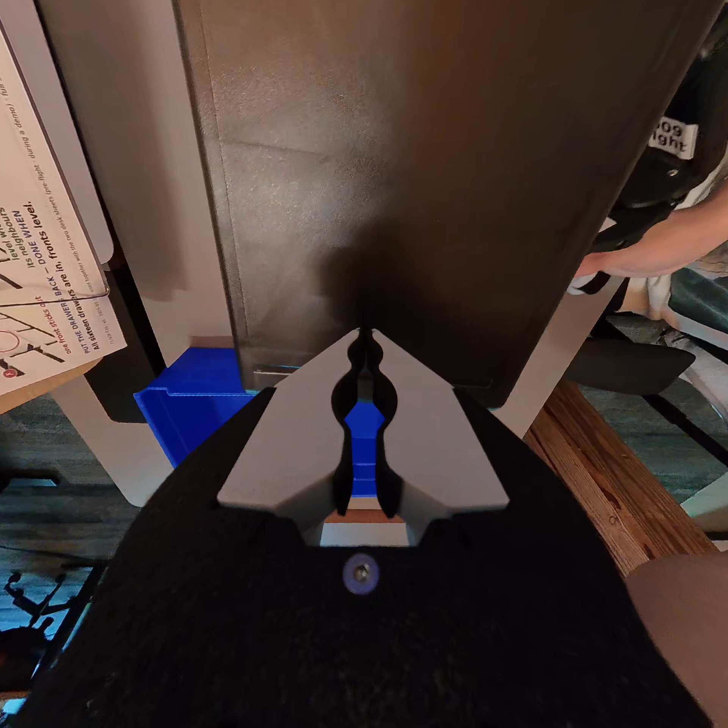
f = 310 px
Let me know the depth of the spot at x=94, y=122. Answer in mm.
approx. 264 millimetres

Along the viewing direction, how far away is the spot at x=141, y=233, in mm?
approx. 320 millimetres

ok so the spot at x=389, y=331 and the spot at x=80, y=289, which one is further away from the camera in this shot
the spot at x=80, y=289

